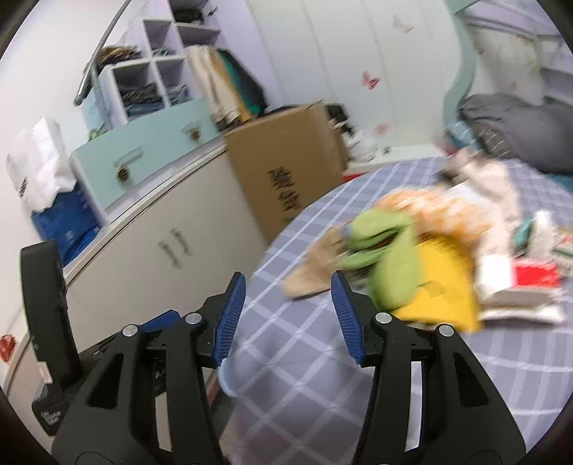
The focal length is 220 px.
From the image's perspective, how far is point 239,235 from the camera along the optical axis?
1.071 m

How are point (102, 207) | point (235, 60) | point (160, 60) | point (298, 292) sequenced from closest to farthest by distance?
point (298, 292), point (102, 207), point (160, 60), point (235, 60)

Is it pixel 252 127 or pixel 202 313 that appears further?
pixel 252 127

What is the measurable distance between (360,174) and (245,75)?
0.941 m

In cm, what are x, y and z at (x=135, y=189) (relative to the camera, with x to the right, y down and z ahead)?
(-56.6, -11.6, 67.5)

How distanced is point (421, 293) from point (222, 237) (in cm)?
92.2

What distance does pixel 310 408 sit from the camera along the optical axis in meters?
0.115

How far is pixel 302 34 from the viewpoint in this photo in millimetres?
1098

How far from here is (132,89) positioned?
0.625m

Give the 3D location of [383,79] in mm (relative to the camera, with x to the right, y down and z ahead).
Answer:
(638, -936, 1147)

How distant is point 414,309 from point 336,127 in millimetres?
1253

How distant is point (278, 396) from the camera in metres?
0.130

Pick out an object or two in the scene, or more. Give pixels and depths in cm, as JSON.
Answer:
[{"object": "yellow packet", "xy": [444, 283], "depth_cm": 11.8}]

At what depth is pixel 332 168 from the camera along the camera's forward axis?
37.06 inches

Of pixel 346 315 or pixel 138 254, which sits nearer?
pixel 346 315

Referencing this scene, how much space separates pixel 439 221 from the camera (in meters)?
0.158

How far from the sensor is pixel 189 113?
894 mm

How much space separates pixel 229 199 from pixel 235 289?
38.04 inches
